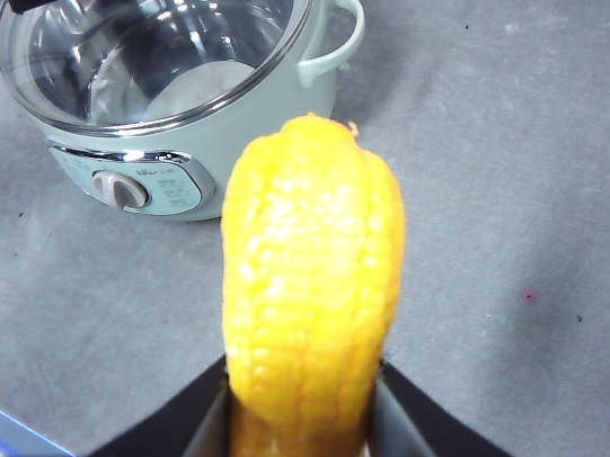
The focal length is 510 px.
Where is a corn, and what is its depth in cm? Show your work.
Pixel: (312, 286)
Endpoints: (222, 326), (387, 328)
Apparent span = √((387 - 222)² + (328 - 326)²) = 165 px
Actual span ≈ 3.4 cm
Distance from the camera = focal length · actual span / apparent span = 510 · 3.4 / 165 = 10.5 cm
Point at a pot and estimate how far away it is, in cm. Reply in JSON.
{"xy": [151, 169], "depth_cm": 34.2}
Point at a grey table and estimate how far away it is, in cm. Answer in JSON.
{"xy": [500, 225], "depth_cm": 40.4}
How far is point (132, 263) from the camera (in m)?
0.439
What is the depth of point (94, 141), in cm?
33.0
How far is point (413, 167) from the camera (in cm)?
43.5
